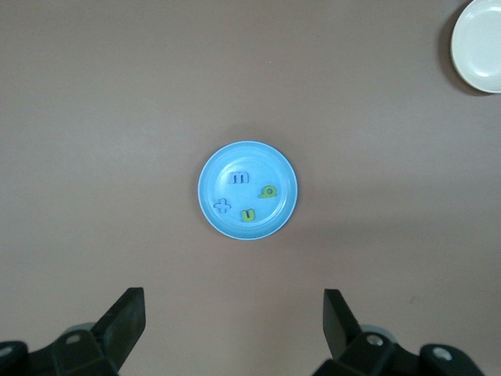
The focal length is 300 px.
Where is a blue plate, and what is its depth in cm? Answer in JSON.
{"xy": [247, 183], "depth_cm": 62.9}
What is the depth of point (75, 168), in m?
0.61
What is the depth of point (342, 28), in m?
0.61
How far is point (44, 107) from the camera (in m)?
0.60
